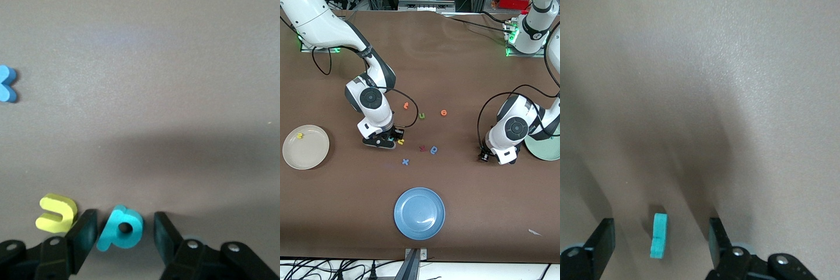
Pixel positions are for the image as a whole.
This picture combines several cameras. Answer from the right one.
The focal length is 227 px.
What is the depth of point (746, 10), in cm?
12.3
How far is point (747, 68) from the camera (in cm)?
12.8
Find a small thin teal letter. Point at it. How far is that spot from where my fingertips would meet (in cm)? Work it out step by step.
Where the fingertips would meet: pixel (660, 227), depth ≈ 16.4 cm
Small thin teal letter: pixel (659, 235), depth ≈ 14.6 cm
Forward = object depth - fingertip depth = 14.6 - 16.4 = -1.8 cm
Right of the fingertips ≈ 0.0 cm
Down from the fingertips ≈ -0.2 cm
Total distance = √(forward² + right² + down²) = √((-1.8)² + 0.0² + (-0.2)²) = 1.8 cm
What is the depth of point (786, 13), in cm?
12.1
